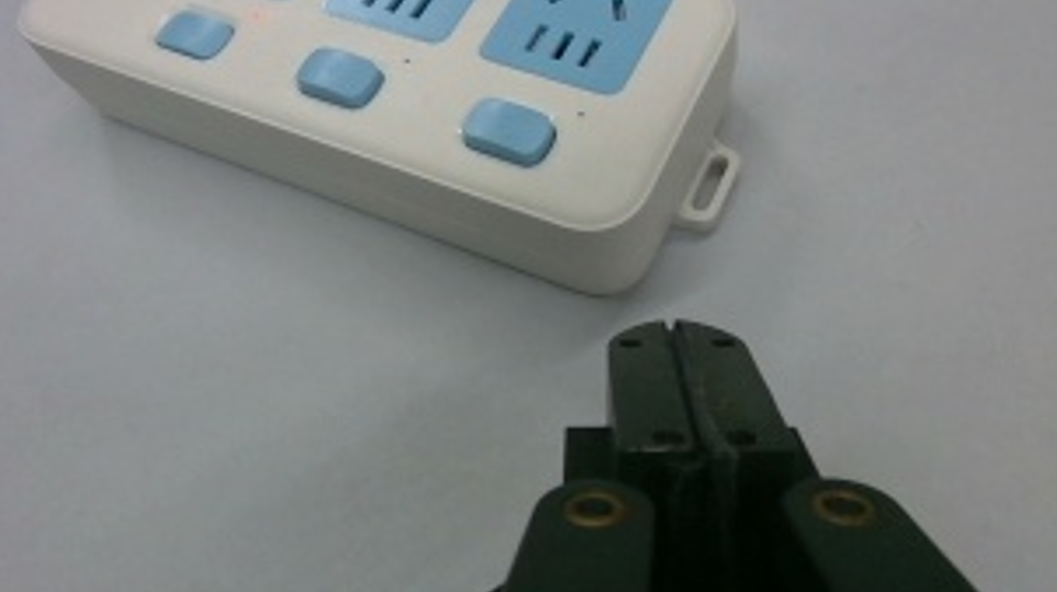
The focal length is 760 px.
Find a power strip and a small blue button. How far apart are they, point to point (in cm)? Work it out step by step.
Power strip: pixel (467, 75), depth: about 16.2 cm
Small blue button: pixel (509, 131), depth: about 15.2 cm
Gap across the image: about 1.8 cm
Depth gap = 16.2 - 15.2 = 1.0 cm
Total distance = sqrt(gap across the image^2 + depth gap^2) = sqrt(1.8^2 + 1.0^2) = 2.1 cm
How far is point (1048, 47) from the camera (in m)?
0.191
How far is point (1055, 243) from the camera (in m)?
0.169
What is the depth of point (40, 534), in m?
0.159
